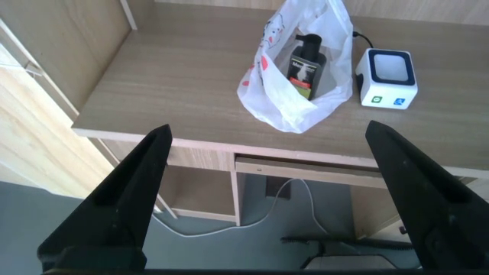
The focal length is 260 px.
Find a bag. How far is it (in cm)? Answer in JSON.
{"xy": [263, 91], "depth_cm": 46.8}
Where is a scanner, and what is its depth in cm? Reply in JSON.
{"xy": [390, 76], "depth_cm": 48.4}
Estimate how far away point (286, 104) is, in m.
0.424
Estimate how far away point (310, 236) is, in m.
1.025
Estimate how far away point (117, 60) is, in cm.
58.6
